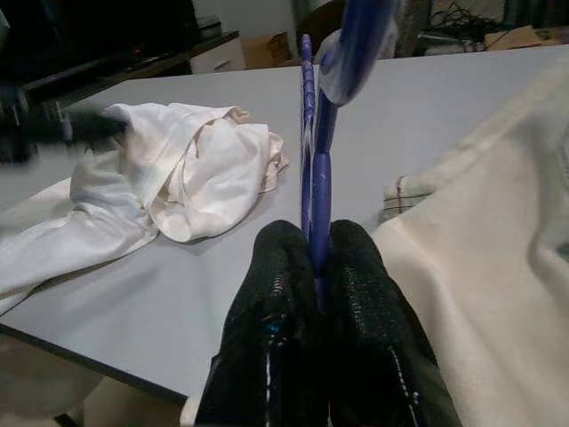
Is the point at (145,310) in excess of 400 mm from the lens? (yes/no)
no
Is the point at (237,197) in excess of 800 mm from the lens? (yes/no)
no
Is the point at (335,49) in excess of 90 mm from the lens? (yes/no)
no
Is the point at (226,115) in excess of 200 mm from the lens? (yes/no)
yes
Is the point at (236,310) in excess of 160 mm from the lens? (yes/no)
no
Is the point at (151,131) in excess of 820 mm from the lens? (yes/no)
no
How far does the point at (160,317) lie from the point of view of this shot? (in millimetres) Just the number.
251
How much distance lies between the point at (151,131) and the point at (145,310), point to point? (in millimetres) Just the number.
183
